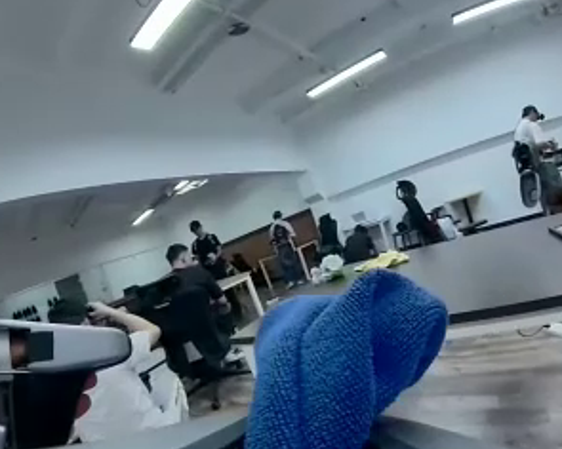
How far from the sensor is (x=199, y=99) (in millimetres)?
4157

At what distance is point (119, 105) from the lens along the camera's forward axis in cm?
322.9

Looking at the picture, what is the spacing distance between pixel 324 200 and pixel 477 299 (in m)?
5.342

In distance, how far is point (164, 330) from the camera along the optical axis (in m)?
1.756

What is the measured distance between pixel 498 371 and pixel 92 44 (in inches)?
175.63

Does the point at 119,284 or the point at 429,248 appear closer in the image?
the point at 429,248

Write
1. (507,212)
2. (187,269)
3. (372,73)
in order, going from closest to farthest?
1. (187,269)
2. (507,212)
3. (372,73)

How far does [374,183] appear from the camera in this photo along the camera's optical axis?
5.141 m

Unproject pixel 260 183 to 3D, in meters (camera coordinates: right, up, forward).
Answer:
(-0.442, 0.864, 6.089)

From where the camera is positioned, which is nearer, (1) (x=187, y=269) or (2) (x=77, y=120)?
(1) (x=187, y=269)

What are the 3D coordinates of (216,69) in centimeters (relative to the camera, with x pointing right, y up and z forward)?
(-90.8, 215.7, 383.2)

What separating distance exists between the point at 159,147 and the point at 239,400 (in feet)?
10.068

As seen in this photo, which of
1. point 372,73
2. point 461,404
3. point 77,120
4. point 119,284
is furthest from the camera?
point 119,284

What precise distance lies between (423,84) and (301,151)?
8.543ft

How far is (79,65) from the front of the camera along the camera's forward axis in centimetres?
283.2

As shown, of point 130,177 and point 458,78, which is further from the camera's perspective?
point 458,78

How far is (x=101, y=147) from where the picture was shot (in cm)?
299.6

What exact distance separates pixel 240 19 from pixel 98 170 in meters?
2.080

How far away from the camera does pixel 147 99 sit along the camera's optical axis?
353.4cm

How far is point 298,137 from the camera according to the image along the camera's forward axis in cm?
587.7

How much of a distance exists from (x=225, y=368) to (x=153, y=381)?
0.937m

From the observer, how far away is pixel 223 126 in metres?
4.426

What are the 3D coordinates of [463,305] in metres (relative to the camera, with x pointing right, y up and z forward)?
(0.379, -0.160, 0.509)
